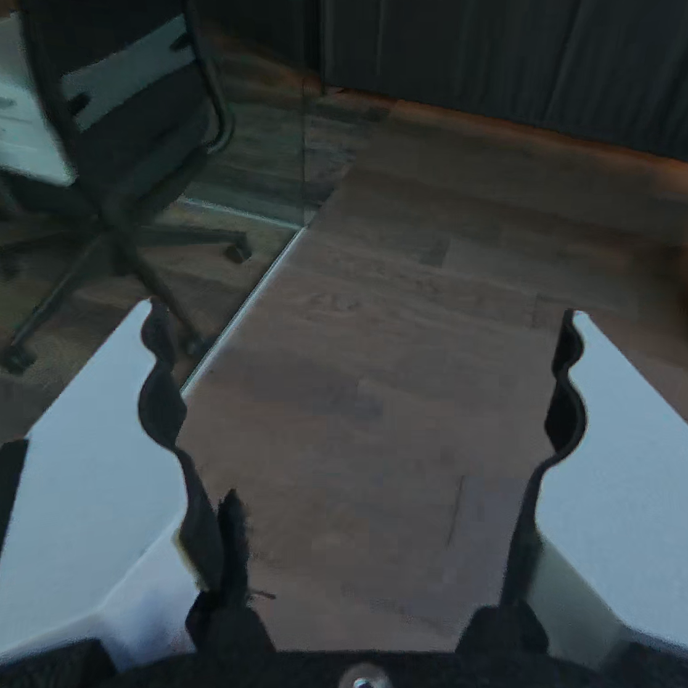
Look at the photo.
Find the distance between pixel (295,303) and the camera. Report lengths in cm.

142.6

Estimate the distance from the camera to pixel (229,487). Report lengths in cm.

103.4

does the camera sit more than 50 centimeters from pixel (469,434)

yes

Distance of pixel (553,119) from the lens, in cm?

214.5

Quick check: how far is pixel (325,637) from pixel (553,119), in cm?

218.5

Range to pixel (373,73), in cm?

230.0

Range to pixel (325,637), in cm?

85.4

What distance separates pixel (13,88) from the camera, in cm?

80.8

